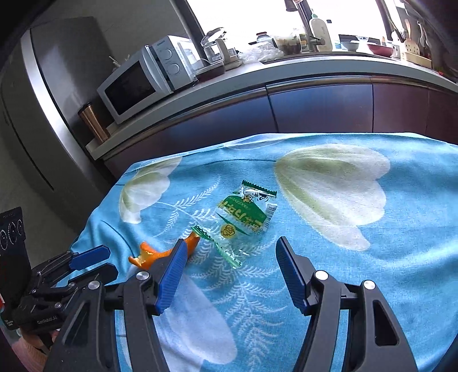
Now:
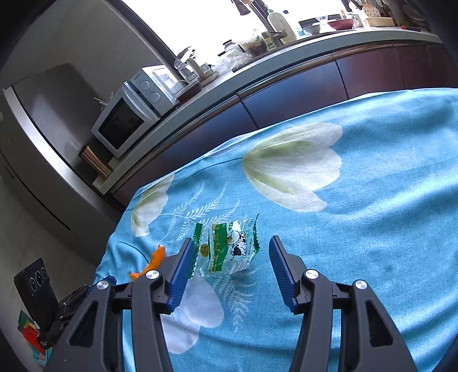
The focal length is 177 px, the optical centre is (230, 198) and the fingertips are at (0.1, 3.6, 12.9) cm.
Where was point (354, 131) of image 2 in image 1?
[400, 169]
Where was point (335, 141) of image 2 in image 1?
[382, 174]
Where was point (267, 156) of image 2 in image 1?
[307, 168]
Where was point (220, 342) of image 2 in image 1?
out of view
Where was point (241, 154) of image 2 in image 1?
[274, 157]
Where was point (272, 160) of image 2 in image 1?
[313, 175]
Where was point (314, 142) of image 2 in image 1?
[362, 168]
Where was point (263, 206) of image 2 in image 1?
[298, 230]
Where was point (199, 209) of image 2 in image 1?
[211, 210]
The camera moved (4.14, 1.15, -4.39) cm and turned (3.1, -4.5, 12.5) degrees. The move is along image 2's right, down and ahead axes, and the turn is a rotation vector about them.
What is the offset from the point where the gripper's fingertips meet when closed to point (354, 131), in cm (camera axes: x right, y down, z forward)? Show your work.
Match in image 1: (400, 169)
Lens distortion: too large to triangulate
Estimated depth: about 15.2 cm
Right of the camera: about 14.0 cm
Down from the camera: about -7.6 cm
Offset = (right, down, depth) - fingertips = (14.0, -7.6, 15.2) - (0.1, 3.6, 12.9) = (13.9, -11.2, 2.3) cm
Is that point where the fingertips would close? no
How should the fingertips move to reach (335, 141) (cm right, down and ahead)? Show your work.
Match in image 1: (382, 174)
Lens distortion: too large to triangulate
Estimated depth: about 16.4 cm
Right of the camera: about 11.7 cm
Down from the camera: about -6.4 cm
Offset = (right, down, depth) - fingertips = (11.7, -6.4, 16.4) - (0.1, 3.6, 12.9) = (11.6, -10.0, 3.5) cm
Is that point where the fingertips would close? no
